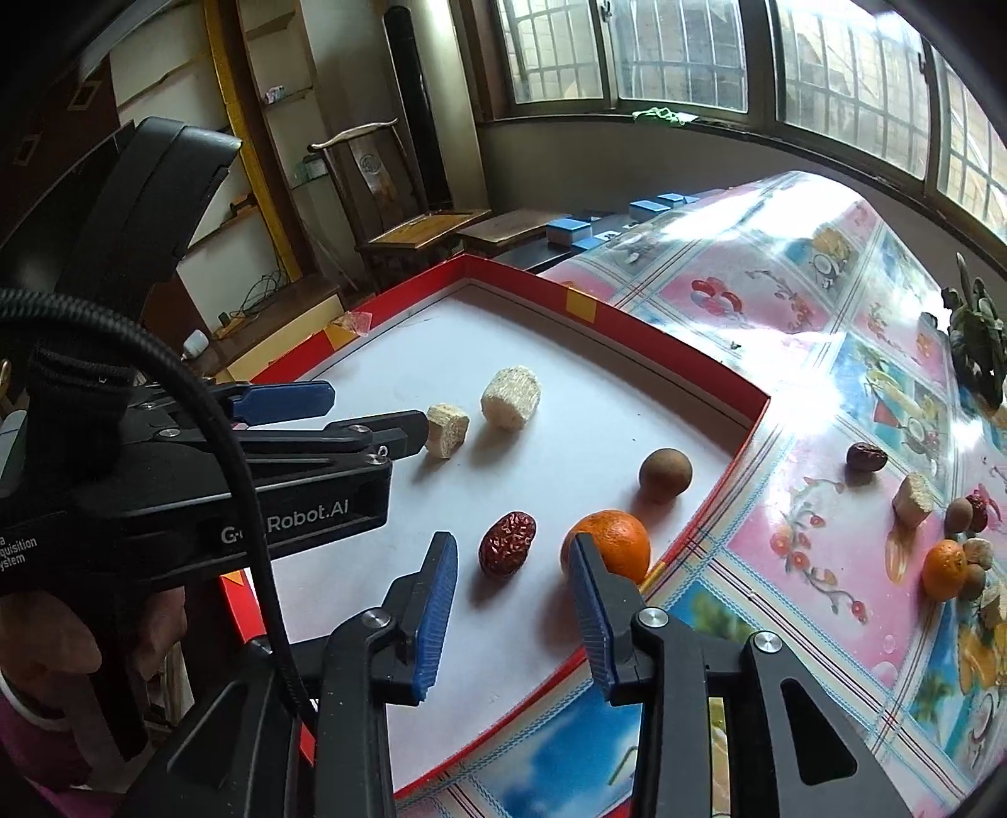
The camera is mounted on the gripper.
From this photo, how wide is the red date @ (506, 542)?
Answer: Something like 1.9 cm.
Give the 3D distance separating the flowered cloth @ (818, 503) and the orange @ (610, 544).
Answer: Around 13.2 cm.
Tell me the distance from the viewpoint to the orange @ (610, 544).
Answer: About 13.1 cm.
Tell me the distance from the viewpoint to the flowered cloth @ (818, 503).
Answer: It's about 15.6 cm away.
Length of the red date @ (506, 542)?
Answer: Best guess, 3.0 cm.
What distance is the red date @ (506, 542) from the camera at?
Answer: About 15.2 cm from the camera.
